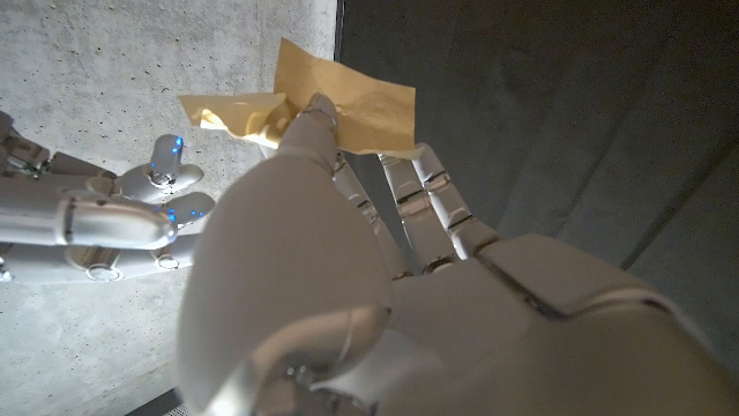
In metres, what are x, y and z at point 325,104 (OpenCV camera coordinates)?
(-0.018, -0.048, 0.121)

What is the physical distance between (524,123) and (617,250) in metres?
0.213

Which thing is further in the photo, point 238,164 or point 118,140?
point 238,164

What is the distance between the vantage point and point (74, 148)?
0.558 metres

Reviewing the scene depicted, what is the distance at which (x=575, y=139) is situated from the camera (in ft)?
1.221

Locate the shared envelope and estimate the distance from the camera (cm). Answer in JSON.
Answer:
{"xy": [345, 104], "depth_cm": 13.7}

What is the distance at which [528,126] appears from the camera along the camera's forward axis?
414mm

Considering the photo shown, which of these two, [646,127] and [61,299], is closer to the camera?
[646,127]

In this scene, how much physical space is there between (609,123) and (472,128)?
0.627ft

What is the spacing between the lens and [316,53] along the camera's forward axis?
797 mm

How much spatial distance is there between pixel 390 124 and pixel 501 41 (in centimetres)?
40.7

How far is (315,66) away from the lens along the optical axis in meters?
0.137

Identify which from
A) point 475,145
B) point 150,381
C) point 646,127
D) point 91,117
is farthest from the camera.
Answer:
point 150,381

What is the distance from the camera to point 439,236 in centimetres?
11.8

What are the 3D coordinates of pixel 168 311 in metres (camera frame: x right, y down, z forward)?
(-0.689, 0.312, 0.905)

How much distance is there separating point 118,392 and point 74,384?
159 mm

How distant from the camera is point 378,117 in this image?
0.141 meters

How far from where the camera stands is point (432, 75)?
0.529 meters
